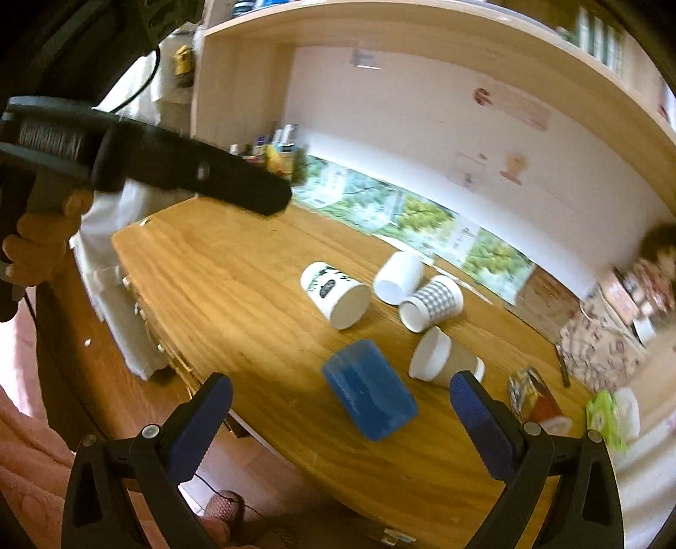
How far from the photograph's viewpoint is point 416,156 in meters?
0.510

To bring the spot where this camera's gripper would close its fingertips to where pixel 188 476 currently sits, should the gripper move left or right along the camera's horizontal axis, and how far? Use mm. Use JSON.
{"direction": "left", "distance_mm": 53}

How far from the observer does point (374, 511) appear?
196 millimetres

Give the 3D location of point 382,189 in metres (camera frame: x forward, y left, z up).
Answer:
(0.602, -0.101, 0.270)

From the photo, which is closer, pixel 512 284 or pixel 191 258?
pixel 191 258

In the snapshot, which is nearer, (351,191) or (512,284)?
(512,284)

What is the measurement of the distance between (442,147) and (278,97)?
48.3 centimetres

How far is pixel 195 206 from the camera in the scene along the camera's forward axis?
0.540m

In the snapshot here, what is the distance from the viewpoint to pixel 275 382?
0.286m

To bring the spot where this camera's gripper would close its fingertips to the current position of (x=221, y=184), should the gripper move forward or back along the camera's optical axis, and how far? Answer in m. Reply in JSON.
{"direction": "back", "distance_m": 0.056}

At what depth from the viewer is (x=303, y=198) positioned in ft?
2.148

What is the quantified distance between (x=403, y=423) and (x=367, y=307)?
184 millimetres

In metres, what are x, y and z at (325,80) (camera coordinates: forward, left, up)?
(0.504, 0.044, 0.574)

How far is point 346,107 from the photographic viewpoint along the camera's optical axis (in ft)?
1.726

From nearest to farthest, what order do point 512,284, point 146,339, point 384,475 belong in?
point 384,475
point 512,284
point 146,339

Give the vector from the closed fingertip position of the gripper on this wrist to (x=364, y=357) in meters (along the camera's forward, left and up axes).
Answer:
(0.131, -0.022, -0.023)

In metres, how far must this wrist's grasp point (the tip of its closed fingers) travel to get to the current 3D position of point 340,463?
0.169

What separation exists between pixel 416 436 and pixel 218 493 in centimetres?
80.8

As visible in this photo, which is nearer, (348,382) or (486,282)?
(348,382)

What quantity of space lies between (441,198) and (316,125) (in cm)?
39.4

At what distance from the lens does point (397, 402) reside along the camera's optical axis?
23.3cm

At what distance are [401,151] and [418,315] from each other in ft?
1.313

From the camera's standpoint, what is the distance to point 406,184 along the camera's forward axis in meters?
0.561

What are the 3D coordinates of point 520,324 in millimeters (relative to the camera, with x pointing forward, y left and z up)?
(455, -376, -56)

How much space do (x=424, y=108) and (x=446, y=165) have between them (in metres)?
0.140

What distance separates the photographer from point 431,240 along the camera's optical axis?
599 millimetres

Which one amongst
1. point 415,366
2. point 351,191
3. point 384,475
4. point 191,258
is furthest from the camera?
point 351,191
